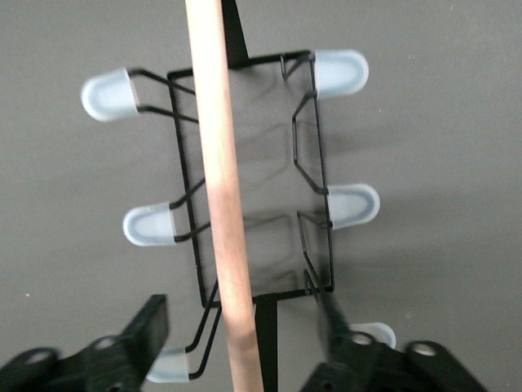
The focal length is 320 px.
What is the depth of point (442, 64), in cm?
28.7
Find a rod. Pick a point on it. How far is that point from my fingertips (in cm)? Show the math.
Where the fingertips would meet: pixel (243, 319), depth ≈ 16.4 cm
Rod: pixel (225, 162), depth ≈ 12.4 cm
Ahead = object depth - fingertip depth = 12.4 - 16.4 = -4.0 cm
Right of the fingertips ≈ -0.5 cm
Down from the fingertips ≈ -7.7 cm
Total distance = sqrt(ahead^2 + right^2 + down^2) = sqrt((-4.0)^2 + (-0.5)^2 + (-7.7)^2) = 8.7 cm
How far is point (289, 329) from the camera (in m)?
0.327
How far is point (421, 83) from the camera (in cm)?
29.0
